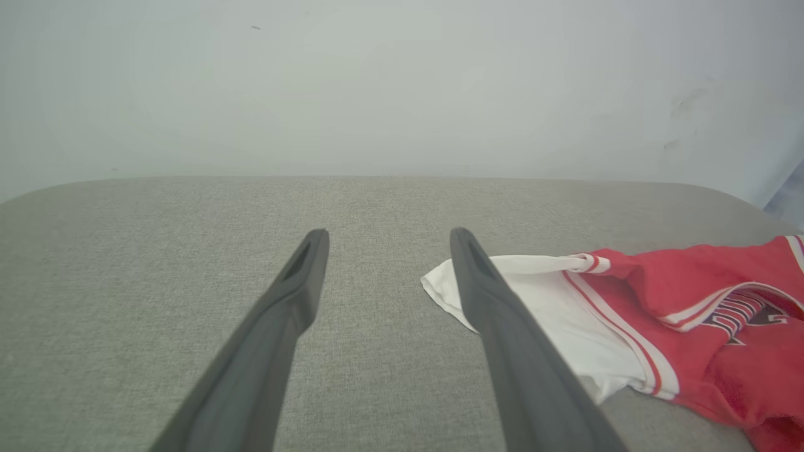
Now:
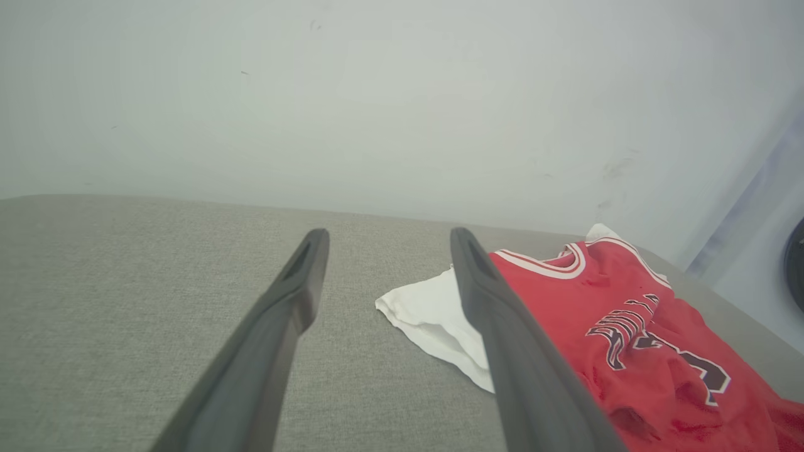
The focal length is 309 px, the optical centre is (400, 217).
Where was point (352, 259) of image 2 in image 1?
[399, 227]
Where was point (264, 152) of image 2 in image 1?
[287, 117]
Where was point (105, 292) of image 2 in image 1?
[130, 284]
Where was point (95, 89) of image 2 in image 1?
[102, 66]
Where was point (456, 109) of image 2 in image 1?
[498, 44]
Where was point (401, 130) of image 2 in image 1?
[435, 75]
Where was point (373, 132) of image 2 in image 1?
[404, 82]
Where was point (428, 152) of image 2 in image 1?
[467, 99]
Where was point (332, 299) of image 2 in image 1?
[383, 275]
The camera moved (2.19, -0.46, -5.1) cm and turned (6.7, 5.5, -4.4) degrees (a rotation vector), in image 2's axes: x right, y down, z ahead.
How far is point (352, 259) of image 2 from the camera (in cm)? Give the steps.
In image 1: (399, 227)
Lens distortion: small
Without the rotation = (399, 227) rotated by (-6.7, -5.5, 4.4) degrees = (367, 262)
Parallax in x = 367 - 352 = 15 px
Pixels from centre = 367 - 400 = -33 px
Depth = (focal length · move right - pixels from centre · move ahead) / parallax = (309 · 2.19 - (-33) · (-5.1)) / 15 = (676.71 - 168.3) / 15 = 508.41 / 15 = 33.9 cm
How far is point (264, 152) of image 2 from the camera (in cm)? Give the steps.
In image 1: (287, 117)
Lens distortion: small
Without the rotation = (287, 117) rotated by (-6.7, -5.5, 4.4) degrees = (263, 143)
Parallax in y = 143 - 152 = -9 px, too small to triangulate
Depth ≈ 55.4 cm
